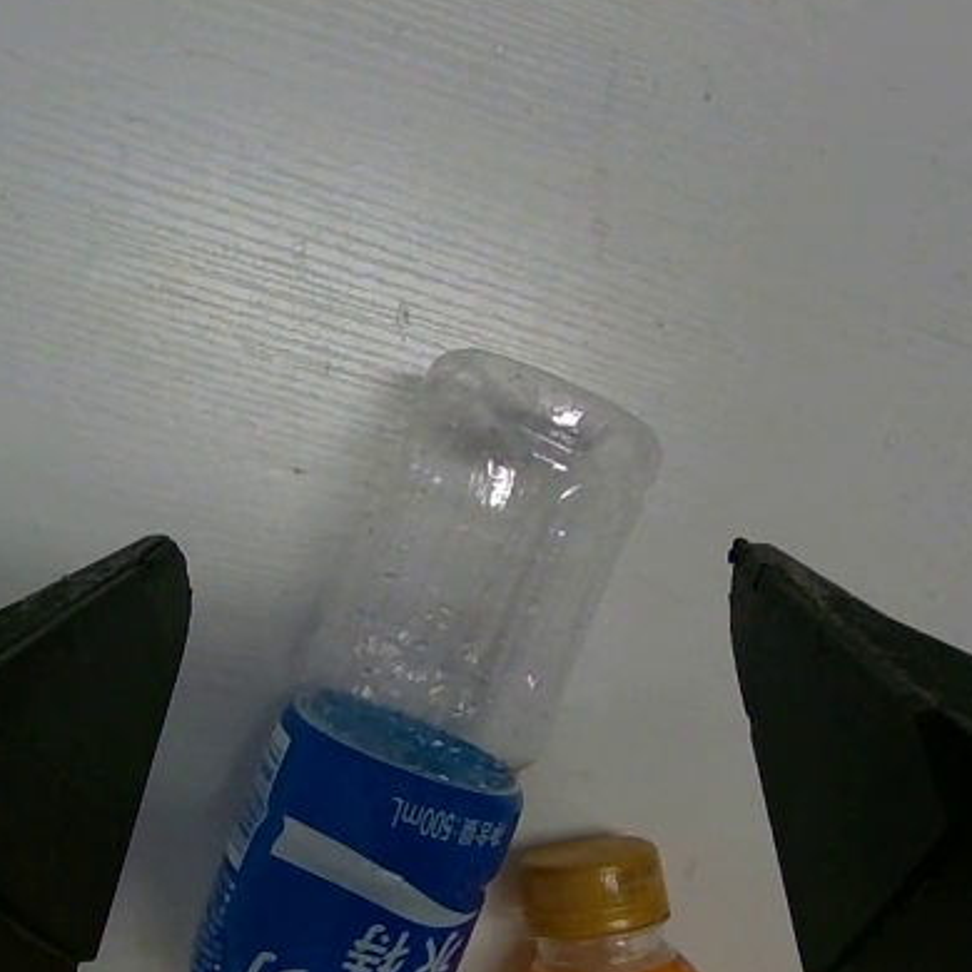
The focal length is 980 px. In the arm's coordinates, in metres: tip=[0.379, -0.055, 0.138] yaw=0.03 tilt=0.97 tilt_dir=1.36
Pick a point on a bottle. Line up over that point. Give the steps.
Bottle: pixel (367, 848)
Where the gripper would land: (325, 533)
Offset right in the picture ≈ 0.001 m
Offset up in the picture ≈ -0.066 m
Picture right, in the arm's axes = (cos(yaw), sin(yaw)) = (cos(0.03), sin(0.03)) = (1.000, 0.030)
Picture up, in the arm's axes = (-sin(yaw), cos(yaw)) = (-0.030, 1.000)
Move = offset right × picture right + offset up × picture up = 0.001 × (1.000, 0.030) + (-0.066) × (-0.030, 1.000) = (0.003, -0.066) m
Target = tip + move = (0.379, -0.055) + (0.003, -0.066) = (0.382, -0.121) m
Distance to move = √(0.003² + (-0.066)²) = 0.066 m
Lined up before moving (within 0.02 m)? 0.066 ≥ 0.02, so no
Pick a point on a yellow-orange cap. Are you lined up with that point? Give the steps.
Yellow-orange cap: pixel (589, 886)
Where the gripper would land: (325, 533)
Offset right in the picture ≈ 0.066 m
Offset up in the picture ≈ -0.093 m
Picture right, in the arm's axes = (cos(yaw), sin(yaw)) = (cos(0.03), sin(0.03)) = (1.000, 0.030)
Picture up, in the arm's axes = (-sin(yaw), cos(yaw)) = (-0.030, 1.000)
Move = offset right × picture right + offset up × picture up = 0.066 × (1.000, 0.030) + (-0.093) × (-0.030, 1.000) = (0.069, -0.091) m
Target = tip + move = (0.379, -0.055) + (0.069, -0.091) = (0.448, -0.146) m
Distance to move = √(0.069² + (-0.091)²) = 0.114 m
Lined up (within 0.02 m)? 0.114 ≥ 0.02, so no
